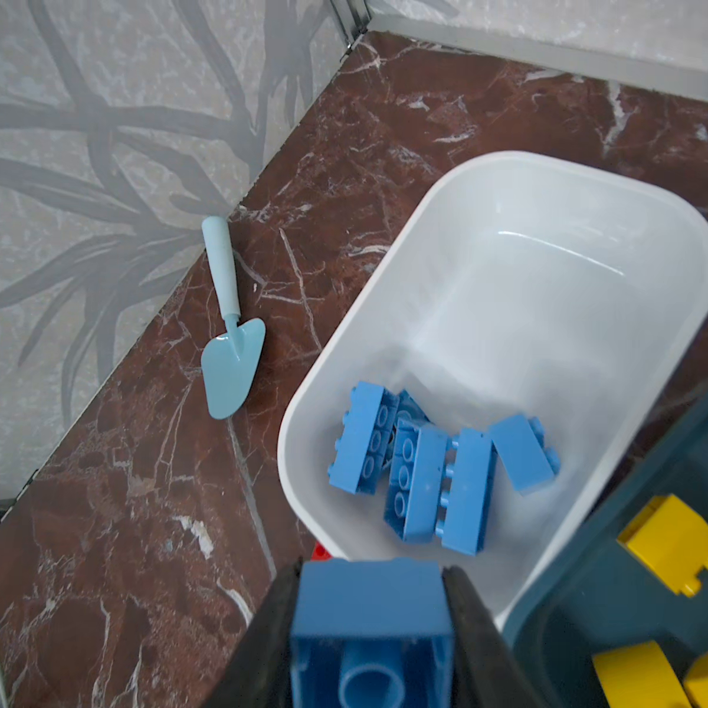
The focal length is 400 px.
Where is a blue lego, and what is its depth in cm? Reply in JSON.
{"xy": [370, 618], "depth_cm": 7.6}
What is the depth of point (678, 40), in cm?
29.6
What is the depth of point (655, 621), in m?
0.201
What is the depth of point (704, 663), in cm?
18.4
